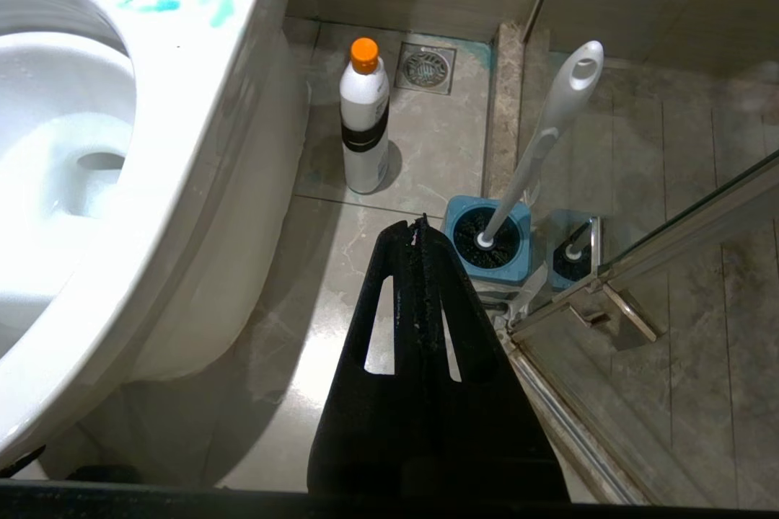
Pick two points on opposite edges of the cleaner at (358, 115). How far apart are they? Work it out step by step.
True size ≈ 6.2 cm
Endpoints: (340, 115), (388, 115)
Size in the image = 388 − 340 = 48 px
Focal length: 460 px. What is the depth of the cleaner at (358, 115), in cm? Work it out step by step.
Depth = focal length × true size ÷ size in the image = 460 × 6.2 ÷ 48 = 59.4 cm
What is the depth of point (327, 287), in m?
0.700
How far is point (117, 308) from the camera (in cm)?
28.5
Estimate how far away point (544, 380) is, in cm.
63.7
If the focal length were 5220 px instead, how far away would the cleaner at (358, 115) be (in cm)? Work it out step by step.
Depth = focal length × true size ÷ size in the image = 5220 × 6.2 ÷ 48 = 674.2 cm
